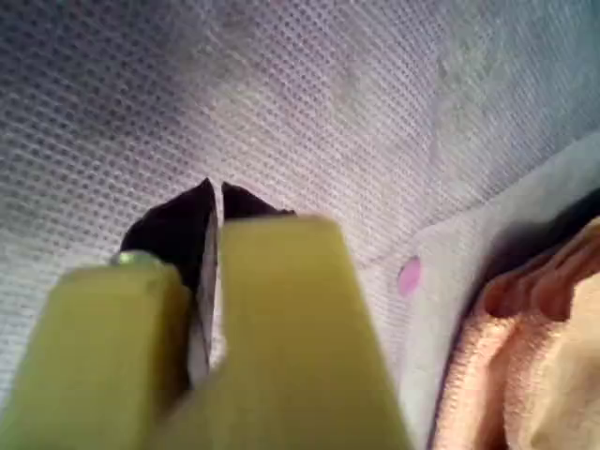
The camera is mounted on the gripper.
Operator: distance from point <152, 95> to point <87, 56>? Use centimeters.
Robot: 1.0
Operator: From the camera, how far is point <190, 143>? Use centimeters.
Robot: 8.1
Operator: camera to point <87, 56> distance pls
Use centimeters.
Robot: 6.7
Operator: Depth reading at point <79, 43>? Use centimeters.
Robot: 6.6
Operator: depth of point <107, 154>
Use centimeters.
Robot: 7.4
